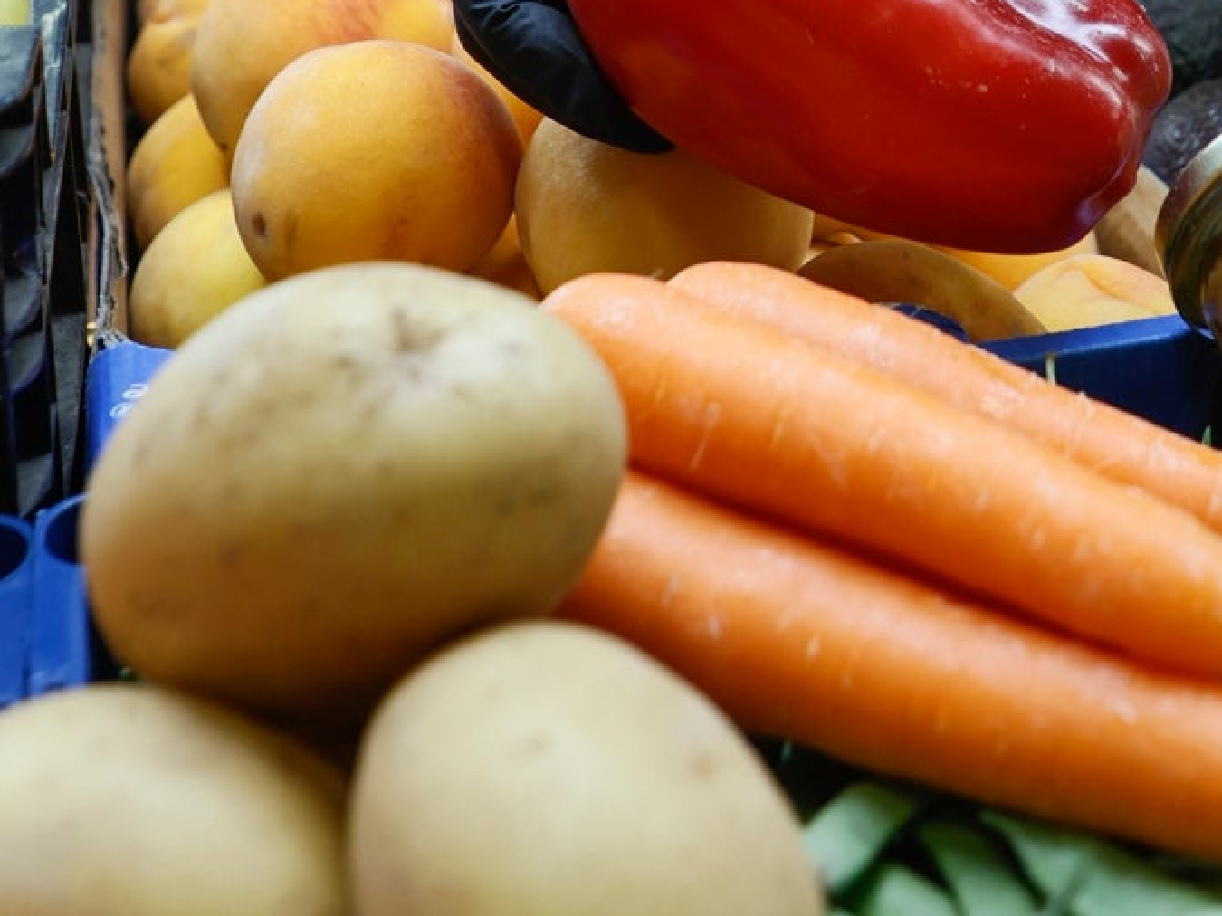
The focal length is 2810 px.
Input: The carrot at (983, 696) and the red bell pepper at (859, 15): which one is nearer to the camera?
[1] the carrot
[2] the red bell pepper
Output: [1]
Input: Pixel (1081, 681) — depth?
[1] 0.06 m
[2] 0.26 m
[3] 0.13 m
[4] 0.54 m
Output: [4]
Input: What's the z-distance of the potato at (346, 489) from the camera?
[1] 0.32 m
[2] 0.14 m
[3] 0.48 m
[4] 0.21 m
Output: [3]
